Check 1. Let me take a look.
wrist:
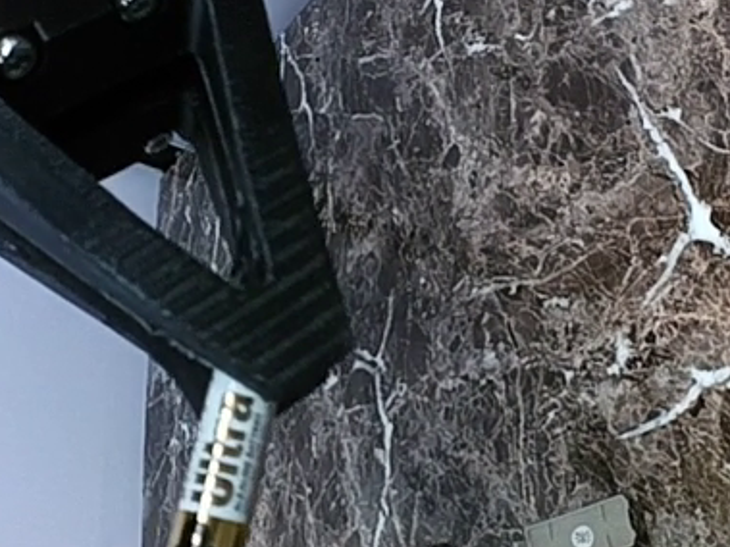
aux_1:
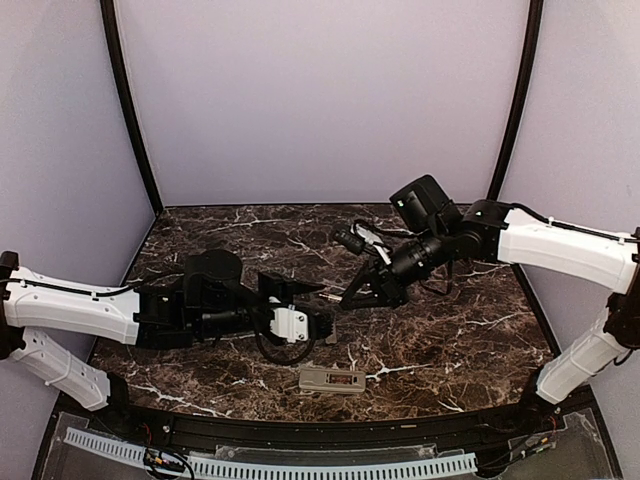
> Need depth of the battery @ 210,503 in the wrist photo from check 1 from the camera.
The battery @ 210,503 in the wrist photo from check 1 sits about 8.1 centimeters away.
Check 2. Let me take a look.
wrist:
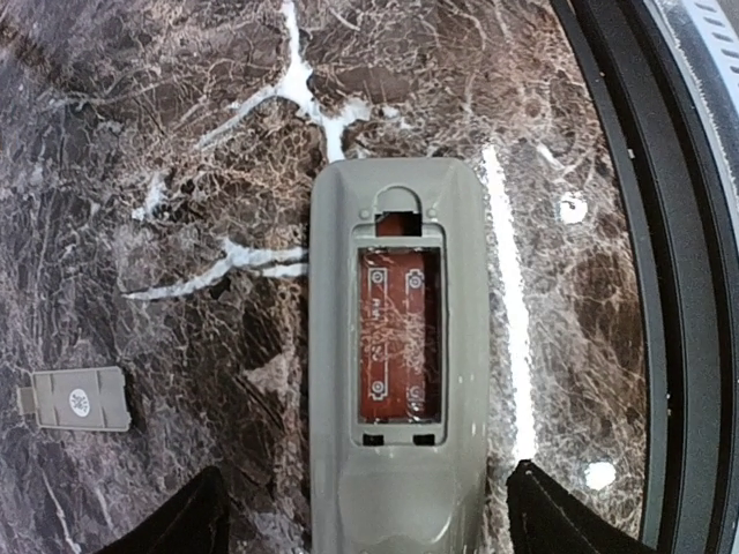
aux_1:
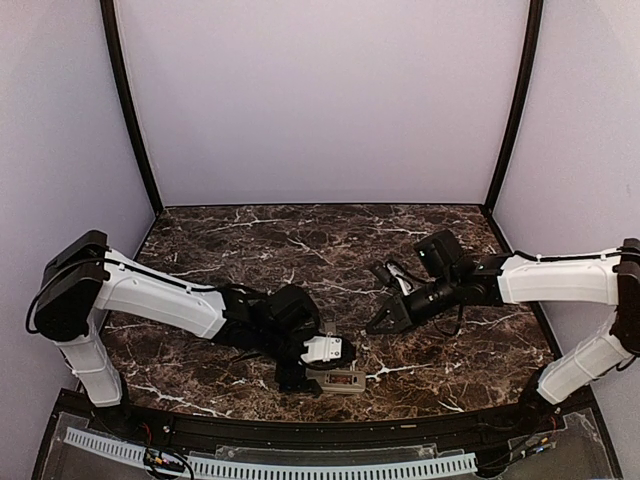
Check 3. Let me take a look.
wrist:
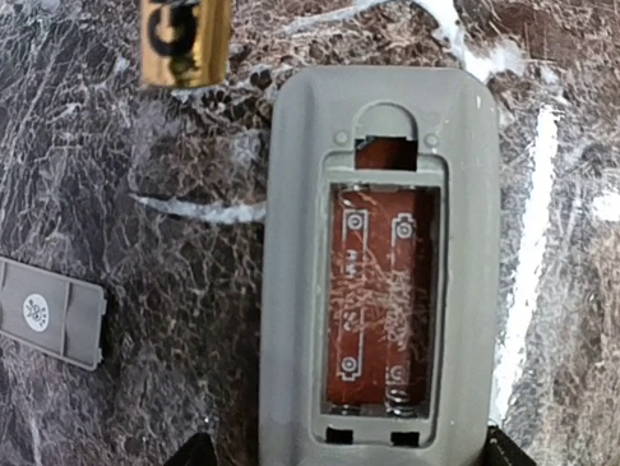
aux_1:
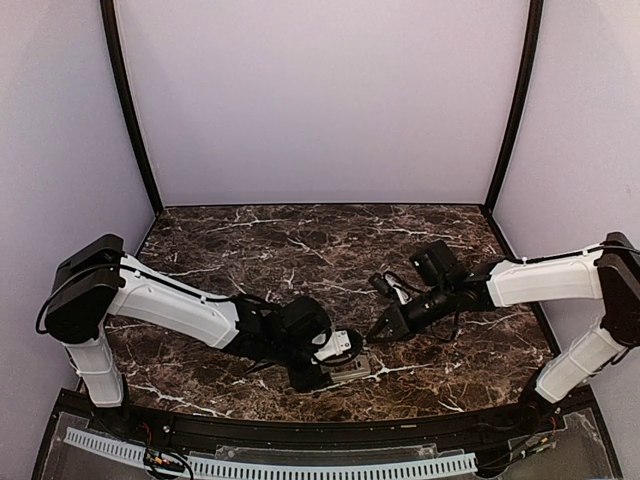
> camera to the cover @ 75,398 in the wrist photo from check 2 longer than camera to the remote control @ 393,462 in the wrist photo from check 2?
yes
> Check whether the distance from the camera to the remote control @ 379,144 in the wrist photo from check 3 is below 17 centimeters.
yes
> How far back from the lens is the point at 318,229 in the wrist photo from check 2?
About 10.6 centimeters from the camera.
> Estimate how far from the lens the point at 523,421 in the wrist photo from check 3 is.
Somewhere near 9.2 centimeters.
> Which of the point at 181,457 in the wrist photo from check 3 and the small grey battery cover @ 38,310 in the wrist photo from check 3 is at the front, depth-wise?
The point at 181,457 in the wrist photo from check 3 is closer.
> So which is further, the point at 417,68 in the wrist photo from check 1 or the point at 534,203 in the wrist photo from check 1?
The point at 417,68 in the wrist photo from check 1 lies farther out.
